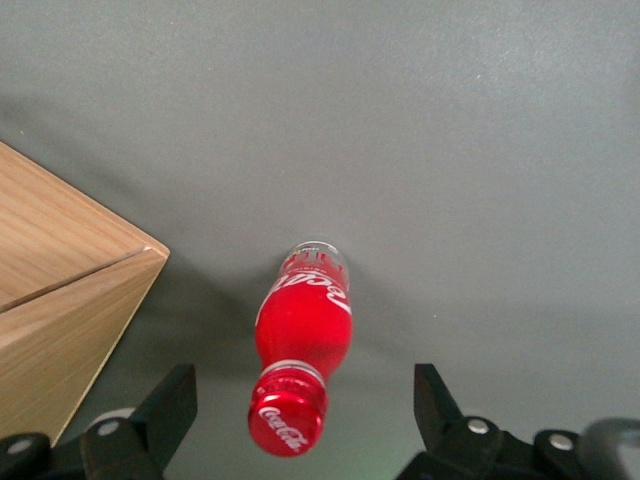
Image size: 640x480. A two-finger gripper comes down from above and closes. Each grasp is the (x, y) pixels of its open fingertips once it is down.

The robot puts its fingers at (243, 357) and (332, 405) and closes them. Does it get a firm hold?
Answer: Yes

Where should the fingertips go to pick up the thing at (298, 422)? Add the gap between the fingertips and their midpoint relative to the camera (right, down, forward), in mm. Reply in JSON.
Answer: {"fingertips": [[232, 368], [351, 386]], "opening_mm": 50, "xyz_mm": [-13, 57, 159]}

